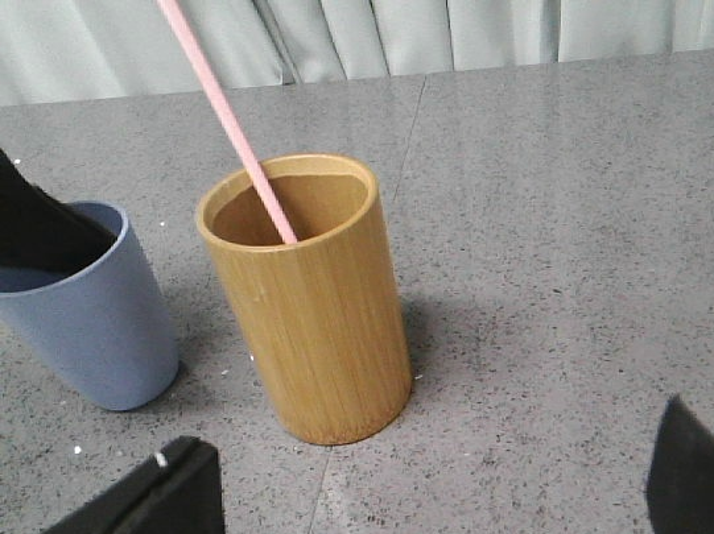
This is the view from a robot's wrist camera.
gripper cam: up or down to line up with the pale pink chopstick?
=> Up.
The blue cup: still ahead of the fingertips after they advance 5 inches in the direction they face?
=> Yes.
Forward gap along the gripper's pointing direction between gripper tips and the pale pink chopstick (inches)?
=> 8.4 inches.
